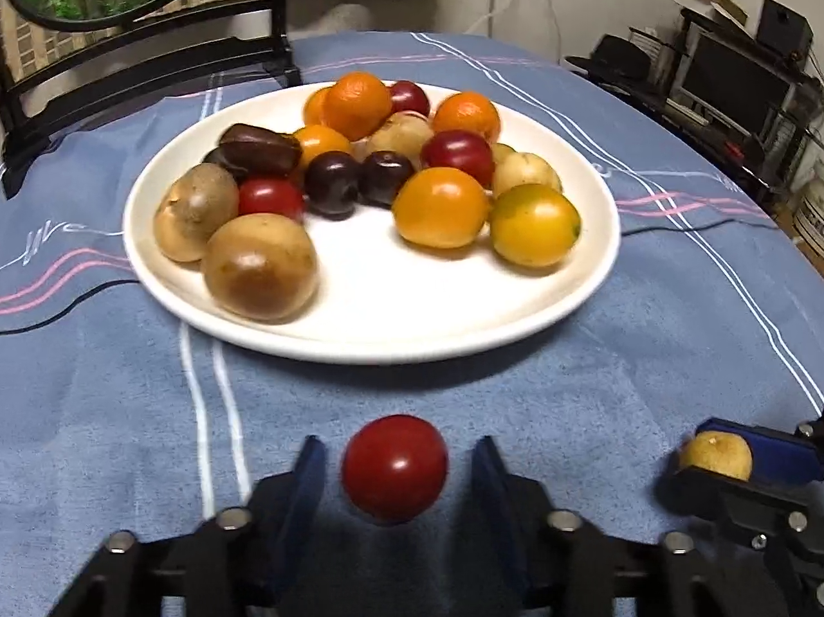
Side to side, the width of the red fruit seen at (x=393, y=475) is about 1.2 inches.
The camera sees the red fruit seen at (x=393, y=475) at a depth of 3.9 inches.
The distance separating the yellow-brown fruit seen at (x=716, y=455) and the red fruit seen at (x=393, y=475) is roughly 4.1 inches.
